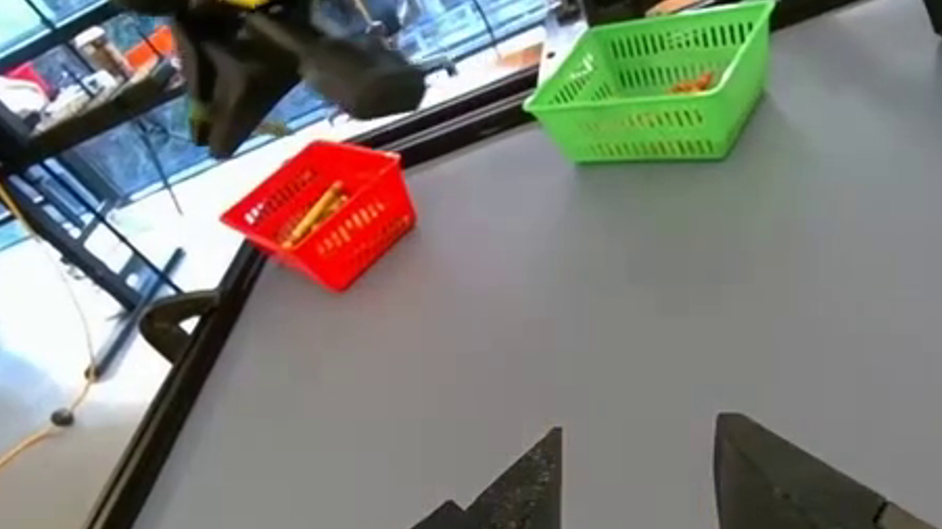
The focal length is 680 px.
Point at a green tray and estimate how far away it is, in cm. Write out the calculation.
Pixel: (604, 107)
Edge pixels: (532, 112), (765, 75)
Apparent size = √((765 - 532)² + (112 - 75)²) = 236 px
Physical size ≈ 16.2 cm
Distance from the camera = focal length × physical size / apparent size = 680 × 16.2 / 236 = 46.7 cm
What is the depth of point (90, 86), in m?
2.009
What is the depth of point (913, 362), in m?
0.292
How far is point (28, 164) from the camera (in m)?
1.900
